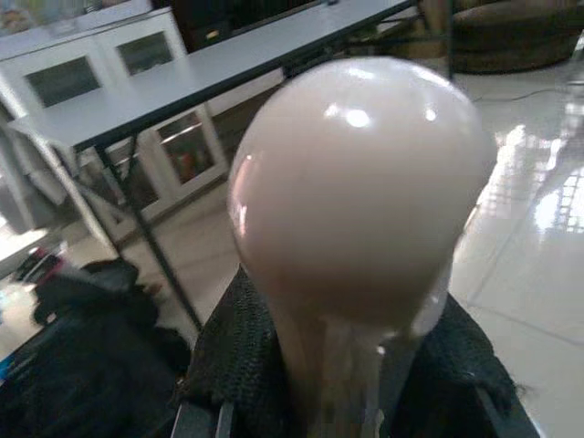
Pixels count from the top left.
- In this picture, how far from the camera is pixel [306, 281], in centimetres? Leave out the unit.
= 6
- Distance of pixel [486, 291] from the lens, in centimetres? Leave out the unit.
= 99
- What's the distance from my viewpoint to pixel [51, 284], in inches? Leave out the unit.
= 39
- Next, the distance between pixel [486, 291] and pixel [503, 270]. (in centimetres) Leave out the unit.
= 9
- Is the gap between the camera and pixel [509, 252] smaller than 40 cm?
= Nope.
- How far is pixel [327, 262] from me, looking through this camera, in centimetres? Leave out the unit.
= 6
